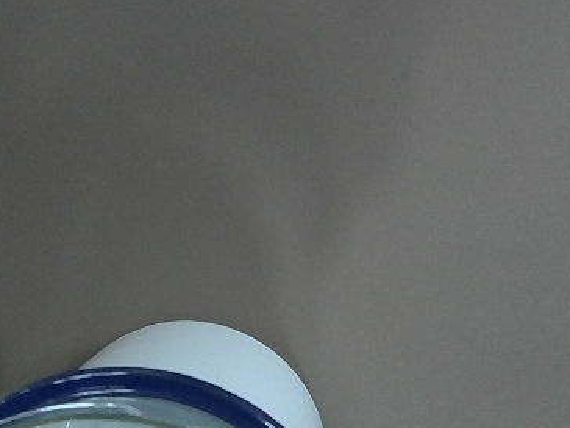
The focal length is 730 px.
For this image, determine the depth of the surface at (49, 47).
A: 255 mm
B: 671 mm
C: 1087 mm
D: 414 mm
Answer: A: 255 mm
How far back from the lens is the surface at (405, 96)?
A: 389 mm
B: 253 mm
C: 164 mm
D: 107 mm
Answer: B: 253 mm
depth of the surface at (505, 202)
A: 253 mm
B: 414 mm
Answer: A: 253 mm
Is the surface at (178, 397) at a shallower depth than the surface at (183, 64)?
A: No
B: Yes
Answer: B: Yes
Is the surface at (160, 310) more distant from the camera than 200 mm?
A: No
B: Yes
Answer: B: Yes
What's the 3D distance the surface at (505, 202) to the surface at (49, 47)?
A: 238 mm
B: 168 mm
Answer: B: 168 mm
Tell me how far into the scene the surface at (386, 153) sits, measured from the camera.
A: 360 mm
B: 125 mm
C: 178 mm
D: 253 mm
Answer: D: 253 mm
